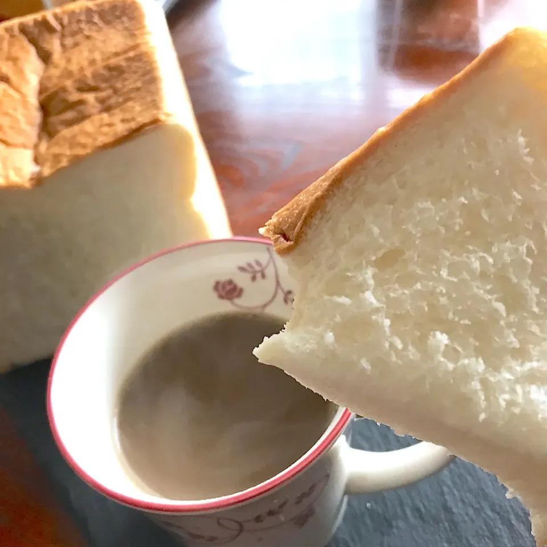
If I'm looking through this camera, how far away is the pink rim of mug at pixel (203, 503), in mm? approximately 256 mm
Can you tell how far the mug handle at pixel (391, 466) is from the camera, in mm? approximately 280 mm
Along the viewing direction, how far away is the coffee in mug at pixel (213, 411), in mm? approximately 322 mm
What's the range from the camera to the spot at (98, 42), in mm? approximately 378 mm
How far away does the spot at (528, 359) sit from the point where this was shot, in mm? approximately 225 mm
